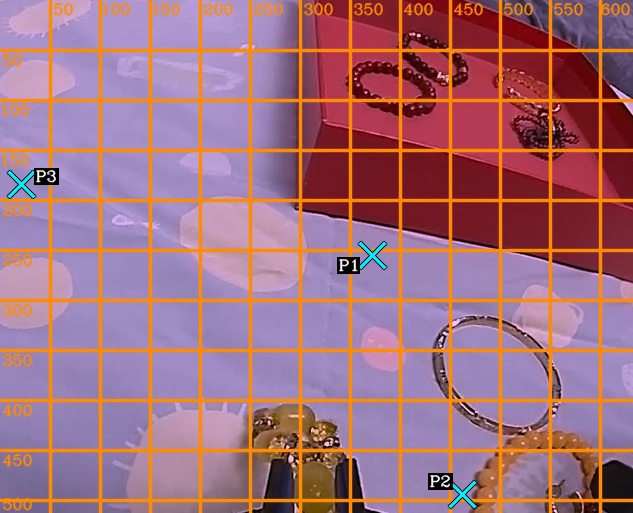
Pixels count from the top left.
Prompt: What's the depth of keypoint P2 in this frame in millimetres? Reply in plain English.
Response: The camera is 170 mm from keypoint P2.

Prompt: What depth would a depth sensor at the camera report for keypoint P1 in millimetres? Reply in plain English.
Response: Maybe 232 mm.

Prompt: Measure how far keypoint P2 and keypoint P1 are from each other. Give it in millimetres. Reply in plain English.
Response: Roughly 108 mm.

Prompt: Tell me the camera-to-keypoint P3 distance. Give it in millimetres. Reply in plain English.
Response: Roughly 210 mm.

